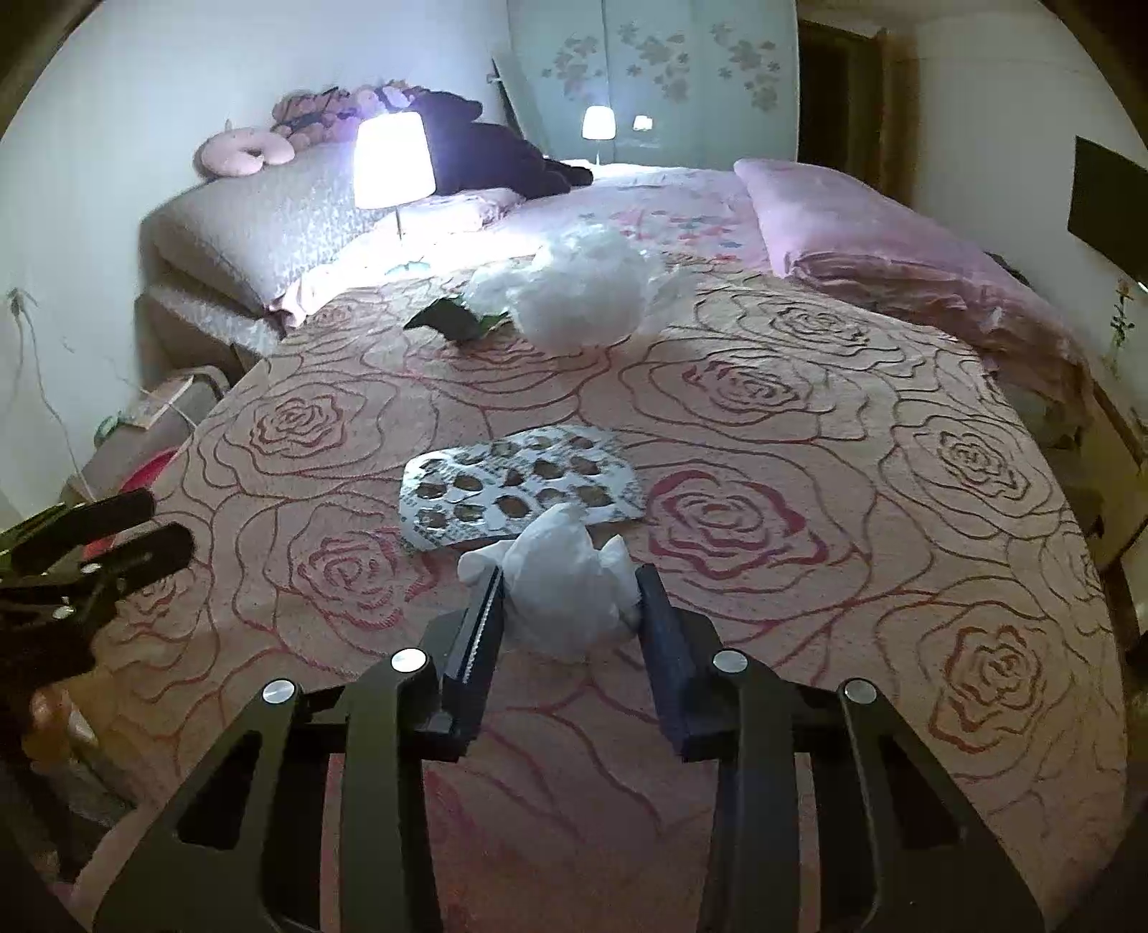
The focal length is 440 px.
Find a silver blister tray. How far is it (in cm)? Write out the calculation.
Pixel: (517, 485)
Edges: (398, 503), (632, 466)
Size in the image = sqrt((632 - 398)^2 + (503 - 466)^2) = 237 px
Actual size ≈ 9.5 cm
Distance from the camera = focal length * actual size / size in the image = 440 * 9.5 / 237 = 17.6 cm
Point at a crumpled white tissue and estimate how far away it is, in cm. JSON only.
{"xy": [564, 585], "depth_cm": 10.6}
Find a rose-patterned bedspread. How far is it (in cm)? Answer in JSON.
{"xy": [790, 503], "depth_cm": 16.7}
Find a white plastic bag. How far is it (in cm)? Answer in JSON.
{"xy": [582, 288], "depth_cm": 20.9}
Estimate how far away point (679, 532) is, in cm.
16.2
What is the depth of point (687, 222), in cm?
93.8
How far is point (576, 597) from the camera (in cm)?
10.5
